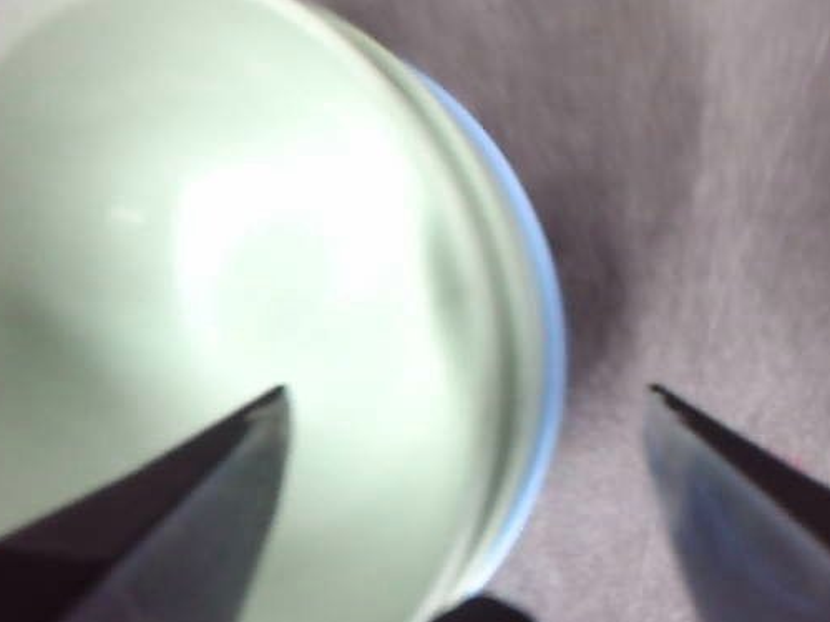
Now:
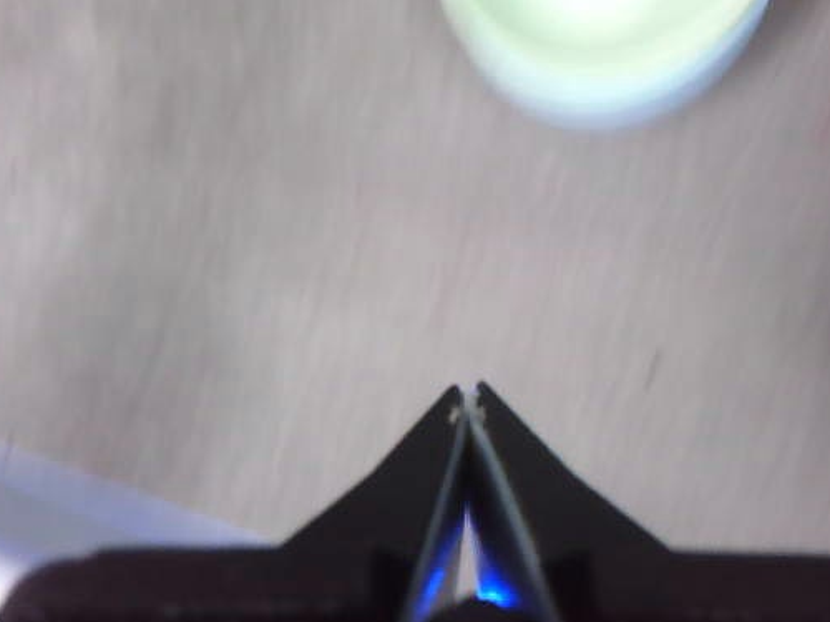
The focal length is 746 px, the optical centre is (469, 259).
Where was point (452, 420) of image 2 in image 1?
on the gripper
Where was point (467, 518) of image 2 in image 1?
on the gripper
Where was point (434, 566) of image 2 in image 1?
on the gripper
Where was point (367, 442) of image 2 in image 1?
out of view
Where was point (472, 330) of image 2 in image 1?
out of view
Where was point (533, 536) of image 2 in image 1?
on the gripper
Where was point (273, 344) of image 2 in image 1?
out of view
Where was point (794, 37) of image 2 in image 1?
[673, 300]
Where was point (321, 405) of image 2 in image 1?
out of view
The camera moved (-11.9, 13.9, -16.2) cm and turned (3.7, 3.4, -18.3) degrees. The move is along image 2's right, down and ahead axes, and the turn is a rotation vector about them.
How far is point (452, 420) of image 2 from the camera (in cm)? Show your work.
Match in image 1: it moves with the camera, so can't triangulate
Depth ≈ 11.4 cm
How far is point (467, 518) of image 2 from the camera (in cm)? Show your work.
Match in image 1: it moves with the camera, so can't triangulate
Depth ≈ 12.4 cm
